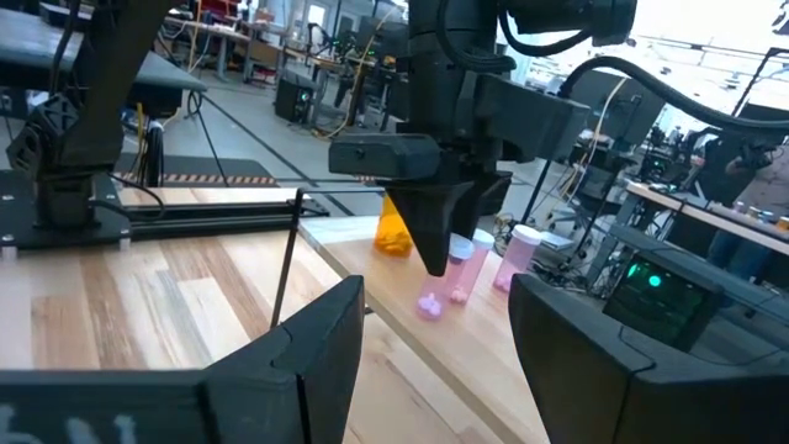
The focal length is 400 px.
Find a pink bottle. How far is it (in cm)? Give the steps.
Position in the image: (527, 238)
Endpoints: (499, 290), (530, 228)
Size in pixels = sqrt((530 - 499)**2 + (290 - 228)**2) = 69 px
Real size ~ 6.5 cm
Depth = focal length * real size / size in pixels = 400 * 6.5 / 69 = 37.7 cm
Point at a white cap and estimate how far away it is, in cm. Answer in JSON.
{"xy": [461, 246], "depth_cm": 28.8}
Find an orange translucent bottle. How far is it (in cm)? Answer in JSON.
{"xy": [392, 238], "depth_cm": 38.0}
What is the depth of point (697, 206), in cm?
232.1
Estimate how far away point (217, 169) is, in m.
2.997
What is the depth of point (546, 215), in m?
3.647
